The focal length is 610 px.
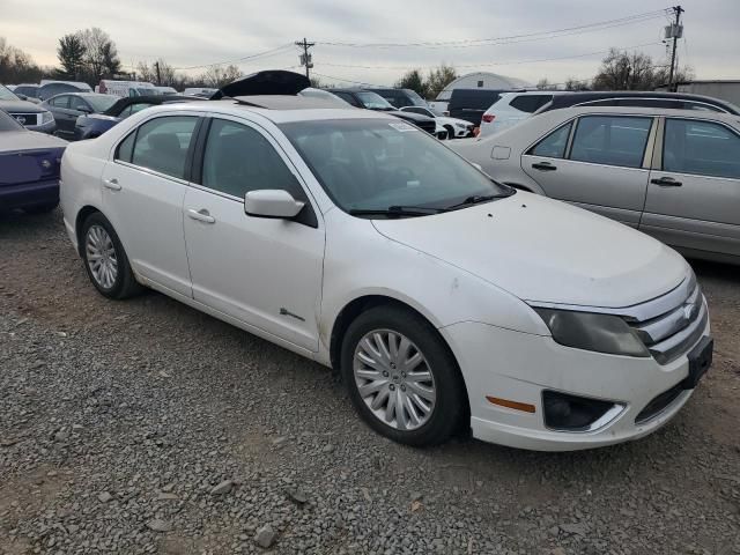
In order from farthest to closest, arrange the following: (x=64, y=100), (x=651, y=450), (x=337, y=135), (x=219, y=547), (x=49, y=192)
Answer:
(x=64, y=100) > (x=49, y=192) > (x=337, y=135) > (x=651, y=450) > (x=219, y=547)

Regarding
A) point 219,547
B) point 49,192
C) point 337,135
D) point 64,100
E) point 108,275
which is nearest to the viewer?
point 219,547

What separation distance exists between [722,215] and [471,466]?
372 centimetres

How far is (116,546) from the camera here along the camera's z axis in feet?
7.77

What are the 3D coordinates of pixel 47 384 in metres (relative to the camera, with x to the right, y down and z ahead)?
(-1.87, 0.62, 3.55)

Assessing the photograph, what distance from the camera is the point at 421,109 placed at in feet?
63.3

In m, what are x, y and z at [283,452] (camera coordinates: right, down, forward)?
(-0.42, 0.85, 2.96)

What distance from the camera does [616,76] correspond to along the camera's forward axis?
50.3m

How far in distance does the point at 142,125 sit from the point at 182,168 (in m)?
0.74

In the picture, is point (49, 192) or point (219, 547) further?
point (49, 192)

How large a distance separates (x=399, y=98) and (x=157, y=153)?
18171 millimetres

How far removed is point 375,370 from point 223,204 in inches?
54.4

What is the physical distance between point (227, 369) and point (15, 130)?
5174 millimetres

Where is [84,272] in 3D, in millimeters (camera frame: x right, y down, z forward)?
(-2560, -47, 5484)

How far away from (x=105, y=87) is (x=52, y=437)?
2548cm

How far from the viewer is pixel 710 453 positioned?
9.62 ft

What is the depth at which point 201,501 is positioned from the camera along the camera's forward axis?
2617 mm

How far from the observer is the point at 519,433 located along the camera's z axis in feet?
8.50

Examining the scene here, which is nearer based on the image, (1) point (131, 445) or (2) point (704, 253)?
(1) point (131, 445)

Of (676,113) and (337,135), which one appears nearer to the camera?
(337,135)

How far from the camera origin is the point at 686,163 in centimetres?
547

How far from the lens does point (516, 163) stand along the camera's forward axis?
6.34 m

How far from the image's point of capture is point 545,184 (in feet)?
20.2
